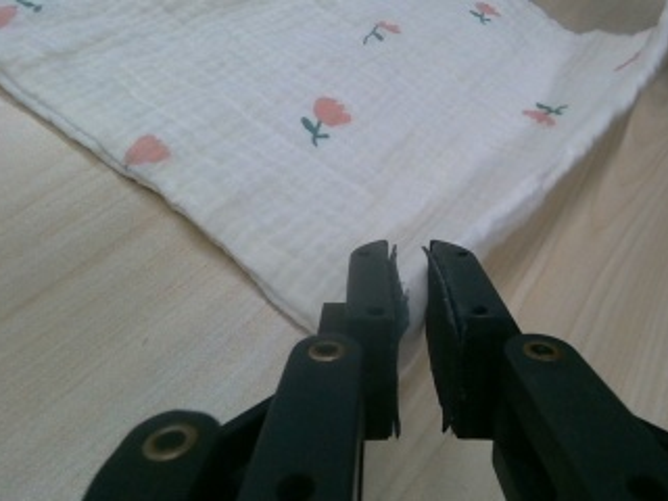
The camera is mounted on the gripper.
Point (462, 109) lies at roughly 0.21 meters from the camera.
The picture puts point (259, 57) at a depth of 0.21 meters.
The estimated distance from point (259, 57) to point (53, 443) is 0.17 meters.
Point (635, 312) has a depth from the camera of 0.17 meters.
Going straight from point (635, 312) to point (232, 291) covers 0.15 meters.
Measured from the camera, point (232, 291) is 0.14 meters away.
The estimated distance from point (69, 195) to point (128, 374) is 0.07 meters.
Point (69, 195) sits 0.15 meters from the camera.
